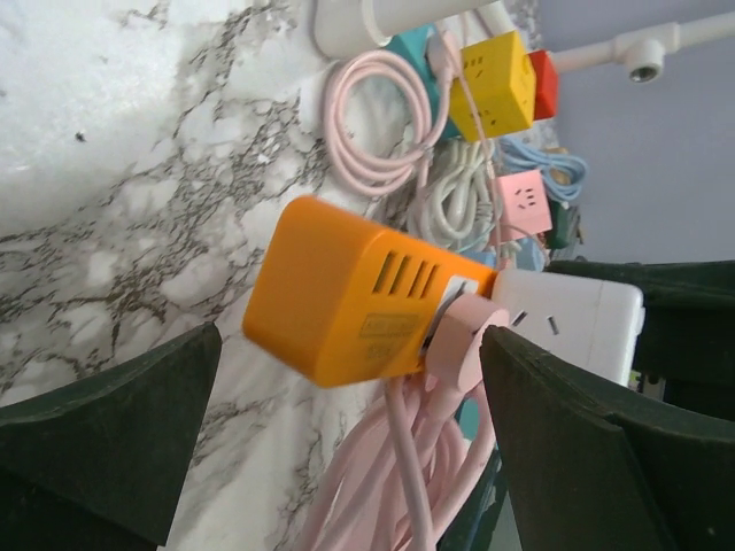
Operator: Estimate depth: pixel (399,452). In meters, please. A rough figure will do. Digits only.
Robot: 0.15
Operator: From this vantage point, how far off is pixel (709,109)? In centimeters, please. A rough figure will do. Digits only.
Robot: 70
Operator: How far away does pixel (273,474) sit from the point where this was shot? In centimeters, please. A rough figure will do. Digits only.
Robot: 28
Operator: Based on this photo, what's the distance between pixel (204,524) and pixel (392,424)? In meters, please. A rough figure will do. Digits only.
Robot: 0.15
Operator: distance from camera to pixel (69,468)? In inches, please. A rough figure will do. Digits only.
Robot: 3
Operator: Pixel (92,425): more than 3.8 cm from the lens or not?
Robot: Yes.
